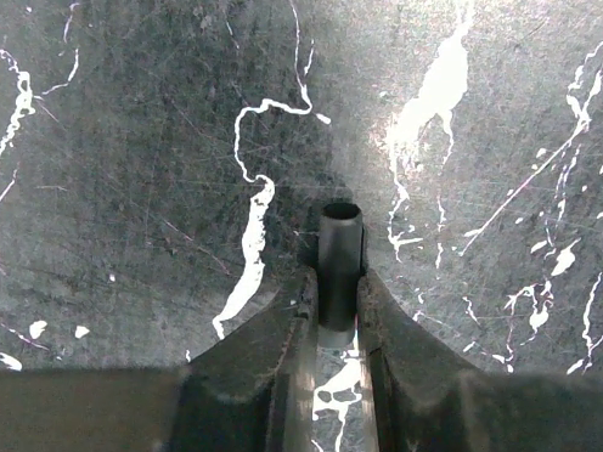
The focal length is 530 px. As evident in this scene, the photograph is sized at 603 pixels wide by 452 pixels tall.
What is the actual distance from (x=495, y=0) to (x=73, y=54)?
9.3cm

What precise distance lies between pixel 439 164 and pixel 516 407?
10.8 cm

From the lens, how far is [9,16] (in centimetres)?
11.3

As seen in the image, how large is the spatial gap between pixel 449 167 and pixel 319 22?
0.161ft

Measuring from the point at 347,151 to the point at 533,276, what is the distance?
0.232 ft

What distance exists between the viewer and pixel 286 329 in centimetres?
9.5

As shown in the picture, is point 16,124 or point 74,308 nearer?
point 16,124

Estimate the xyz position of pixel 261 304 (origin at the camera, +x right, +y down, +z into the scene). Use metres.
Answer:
(-0.011, 0.023, 0.154)

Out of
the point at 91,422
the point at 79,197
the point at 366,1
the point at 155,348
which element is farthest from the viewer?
the point at 155,348

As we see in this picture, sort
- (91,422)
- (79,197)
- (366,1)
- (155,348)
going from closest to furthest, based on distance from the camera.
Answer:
(91,422) → (366,1) → (79,197) → (155,348)

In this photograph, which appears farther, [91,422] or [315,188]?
[315,188]

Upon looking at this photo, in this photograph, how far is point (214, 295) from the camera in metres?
0.15

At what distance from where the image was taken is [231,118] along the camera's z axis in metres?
0.12

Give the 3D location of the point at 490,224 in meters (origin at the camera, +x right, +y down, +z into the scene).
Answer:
(0.053, -0.001, 0.142)

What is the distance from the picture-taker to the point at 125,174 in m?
0.13

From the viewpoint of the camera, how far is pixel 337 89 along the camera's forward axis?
12.2 cm

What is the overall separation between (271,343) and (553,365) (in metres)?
0.13

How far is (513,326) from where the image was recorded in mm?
162

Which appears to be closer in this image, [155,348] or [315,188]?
[315,188]

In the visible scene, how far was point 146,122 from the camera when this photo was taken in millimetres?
125

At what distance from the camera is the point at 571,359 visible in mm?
171

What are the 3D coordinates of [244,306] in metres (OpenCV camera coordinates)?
(-0.016, 0.023, 0.154)

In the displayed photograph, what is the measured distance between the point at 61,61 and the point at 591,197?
137 millimetres
